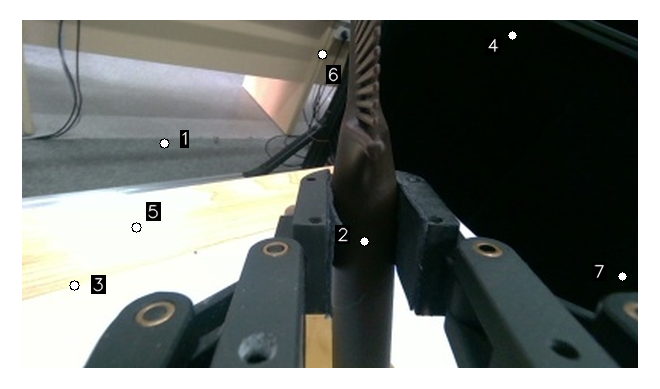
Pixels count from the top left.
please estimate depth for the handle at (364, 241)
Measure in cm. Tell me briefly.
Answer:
9.2 cm.
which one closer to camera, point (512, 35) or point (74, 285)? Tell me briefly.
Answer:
Should be point (74, 285).
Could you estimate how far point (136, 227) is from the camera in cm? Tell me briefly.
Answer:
Around 30.7 cm.
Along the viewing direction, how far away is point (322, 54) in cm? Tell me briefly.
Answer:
Approximately 169.4 cm.
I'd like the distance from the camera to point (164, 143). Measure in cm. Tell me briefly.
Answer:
Roughly 144.4 cm.
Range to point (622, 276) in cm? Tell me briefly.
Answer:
Depth: 94.2 cm.
